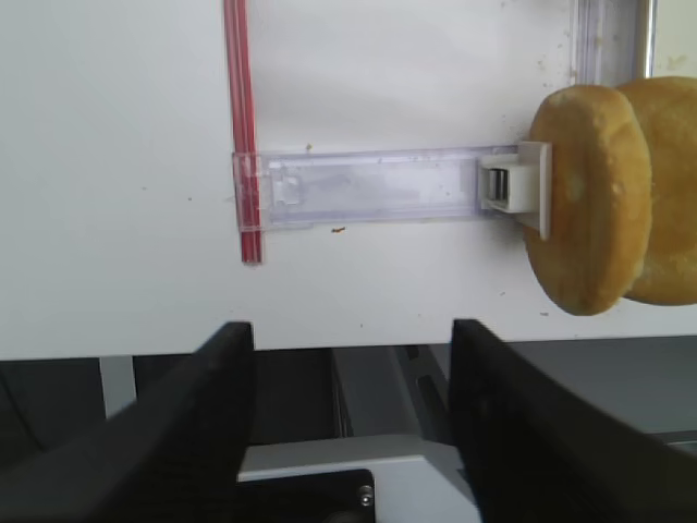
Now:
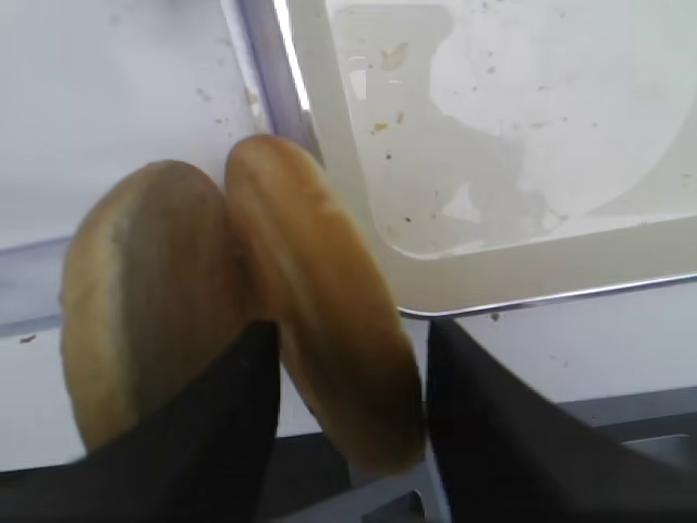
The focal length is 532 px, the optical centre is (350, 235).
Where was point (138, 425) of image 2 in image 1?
on the gripper
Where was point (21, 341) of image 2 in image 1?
[332, 231]
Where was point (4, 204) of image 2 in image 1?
[370, 118]
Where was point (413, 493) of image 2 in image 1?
hidden
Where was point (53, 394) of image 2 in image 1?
[342, 281]
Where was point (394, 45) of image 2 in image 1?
[676, 55]
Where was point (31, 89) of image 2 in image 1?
[425, 38]
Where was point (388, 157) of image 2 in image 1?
hidden
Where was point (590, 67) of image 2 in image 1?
out of view
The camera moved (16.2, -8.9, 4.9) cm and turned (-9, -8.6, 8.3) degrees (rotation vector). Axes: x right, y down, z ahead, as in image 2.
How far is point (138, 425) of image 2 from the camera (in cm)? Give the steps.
Same point in image 1: it moves with the camera, so can't triangulate
Estimated depth ≈ 7.6 cm
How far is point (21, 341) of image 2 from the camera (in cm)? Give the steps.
Same point in image 1: (332, 231)
Lens distortion: small
Corrected for the turn = (332, 231) rotated by (9, 8.6, -8.3) degrees = (406, 143)
Shift in x = 406 − 21 = 385 px
Pixels from centre = 406 − 350 = 56 px
Depth = (focal length × move right − pixels from centre × move ahead) ÷ shift = (532 × 16.2 − 56 × 4.9) ÷ 385 = (8618.4 − 274.4) ÷ 385 = 8344 ÷ 385 = 21.7 cm
